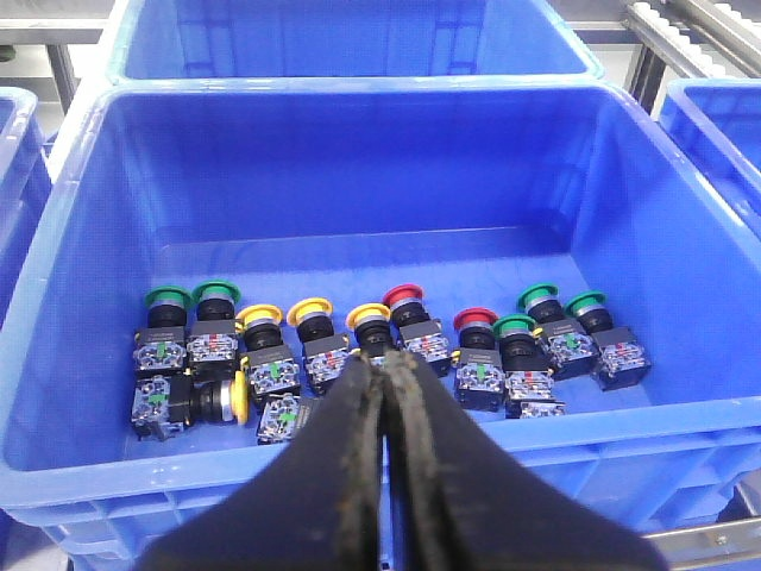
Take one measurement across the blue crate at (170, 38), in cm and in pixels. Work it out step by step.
Physical span ≈ 42.5 cm
Edge pixels: (117, 41), (579, 41)
Apparent span = 579 − 117 = 462 px
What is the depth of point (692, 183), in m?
0.41
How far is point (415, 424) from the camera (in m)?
0.09
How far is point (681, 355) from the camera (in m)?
0.43
